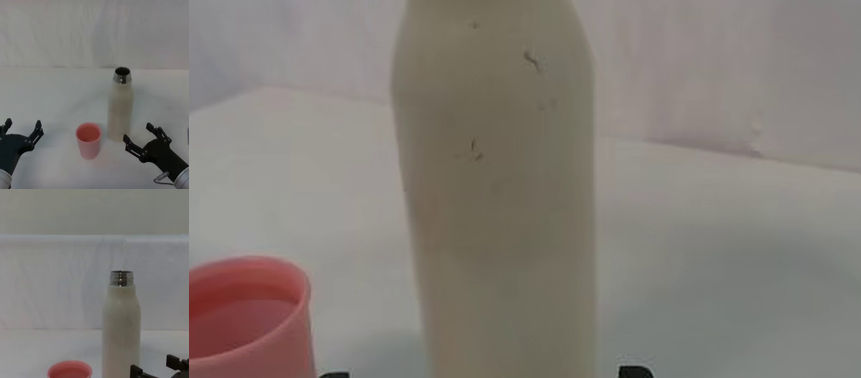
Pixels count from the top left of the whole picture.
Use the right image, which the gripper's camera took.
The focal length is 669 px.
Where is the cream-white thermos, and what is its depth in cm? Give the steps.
Location: (494, 184)
Opposite edges: (401, 177), (594, 169)
Size in pixels = sqrt((594 - 401)^2 + (177 - 169)^2) = 193 px
Real size ≈ 6.2 cm
Depth = focal length * real size / size in pixels = 669 * 6.2 / 193 = 21.5 cm
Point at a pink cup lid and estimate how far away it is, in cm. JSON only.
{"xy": [228, 370], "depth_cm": 22.2}
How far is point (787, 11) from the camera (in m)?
0.458
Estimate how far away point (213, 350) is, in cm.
27.7
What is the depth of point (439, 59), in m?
0.195
